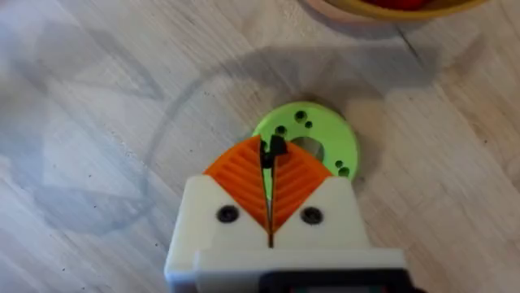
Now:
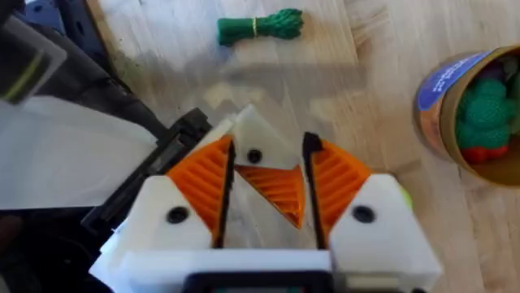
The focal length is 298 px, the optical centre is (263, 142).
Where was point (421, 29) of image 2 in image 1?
out of view
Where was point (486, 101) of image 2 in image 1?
out of view
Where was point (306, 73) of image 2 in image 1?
out of view
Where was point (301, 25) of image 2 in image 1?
out of view
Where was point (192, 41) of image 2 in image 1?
out of view
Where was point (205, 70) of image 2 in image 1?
out of view
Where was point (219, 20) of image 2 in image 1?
out of view
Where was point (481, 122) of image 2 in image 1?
out of view
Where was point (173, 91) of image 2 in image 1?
out of view
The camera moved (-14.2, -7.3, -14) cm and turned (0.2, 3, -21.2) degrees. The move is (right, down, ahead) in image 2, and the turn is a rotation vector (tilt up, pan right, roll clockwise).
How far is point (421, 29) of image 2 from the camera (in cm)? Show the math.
In image 1: out of view, so can't triangulate
Depth by eye ≈ 36.3 cm
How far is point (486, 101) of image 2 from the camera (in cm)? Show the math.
In image 1: out of view, so can't triangulate
Depth by eye ≈ 28.2 cm
